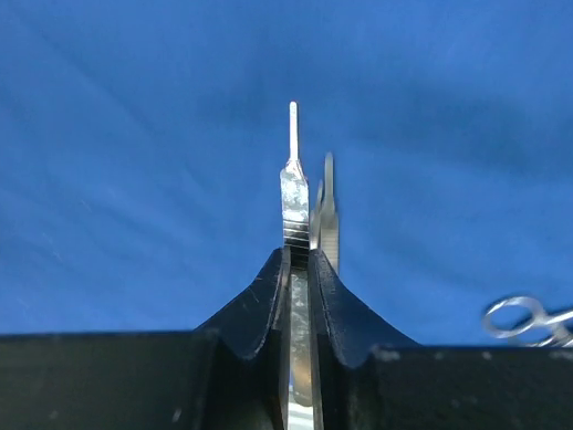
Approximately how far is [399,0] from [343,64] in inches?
1.23

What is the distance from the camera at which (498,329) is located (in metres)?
0.249

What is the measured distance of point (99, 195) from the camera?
9.29 inches

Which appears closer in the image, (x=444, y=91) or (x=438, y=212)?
(x=444, y=91)

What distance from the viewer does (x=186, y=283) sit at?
0.874 ft

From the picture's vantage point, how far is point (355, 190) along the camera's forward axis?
0.209m

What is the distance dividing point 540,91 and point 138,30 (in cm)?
16.4

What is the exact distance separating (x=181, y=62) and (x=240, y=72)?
25 millimetres

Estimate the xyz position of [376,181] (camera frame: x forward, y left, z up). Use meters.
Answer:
(0.204, -0.043, 0.016)

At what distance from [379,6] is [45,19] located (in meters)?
0.137

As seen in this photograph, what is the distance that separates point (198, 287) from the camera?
0.875 feet

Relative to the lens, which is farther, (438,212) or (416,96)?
(438,212)

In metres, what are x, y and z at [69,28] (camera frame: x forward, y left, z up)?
(0.183, 0.091, 0.078)

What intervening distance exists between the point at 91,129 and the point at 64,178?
0.038 m

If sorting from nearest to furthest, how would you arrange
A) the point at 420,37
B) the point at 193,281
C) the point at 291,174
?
1. the point at 291,174
2. the point at 420,37
3. the point at 193,281

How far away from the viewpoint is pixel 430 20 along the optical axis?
0.158 meters

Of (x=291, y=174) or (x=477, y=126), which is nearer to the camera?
(x=291, y=174)

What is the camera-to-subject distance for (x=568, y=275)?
0.720 ft

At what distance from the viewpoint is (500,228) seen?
0.683 ft

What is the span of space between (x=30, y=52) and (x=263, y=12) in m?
0.107

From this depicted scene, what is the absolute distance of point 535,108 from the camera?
17.1 centimetres

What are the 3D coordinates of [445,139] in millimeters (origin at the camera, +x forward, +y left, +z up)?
(185, -69, 33)

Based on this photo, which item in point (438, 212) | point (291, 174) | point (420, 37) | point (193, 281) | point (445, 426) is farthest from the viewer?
point (193, 281)
